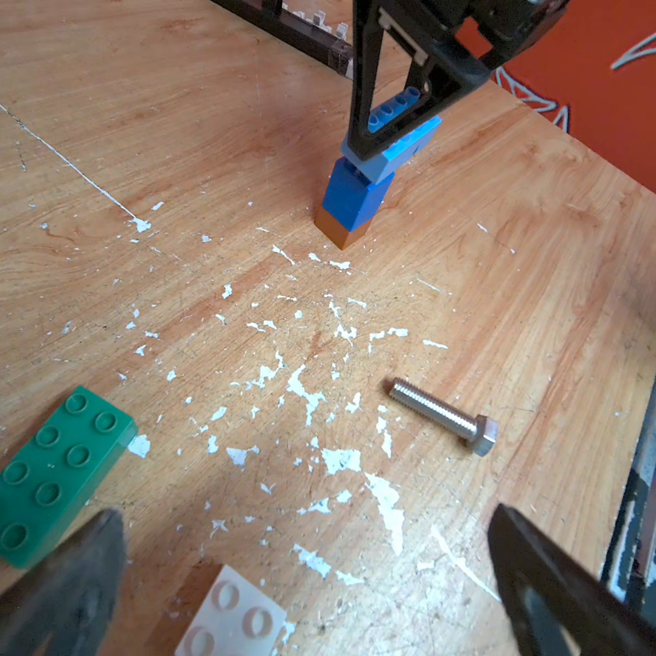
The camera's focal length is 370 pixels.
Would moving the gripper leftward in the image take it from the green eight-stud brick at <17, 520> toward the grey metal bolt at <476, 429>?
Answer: no
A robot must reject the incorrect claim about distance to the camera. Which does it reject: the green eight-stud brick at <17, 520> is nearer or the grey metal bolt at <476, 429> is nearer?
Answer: the grey metal bolt is nearer
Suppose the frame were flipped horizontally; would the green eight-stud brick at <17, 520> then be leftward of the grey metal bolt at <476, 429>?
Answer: no
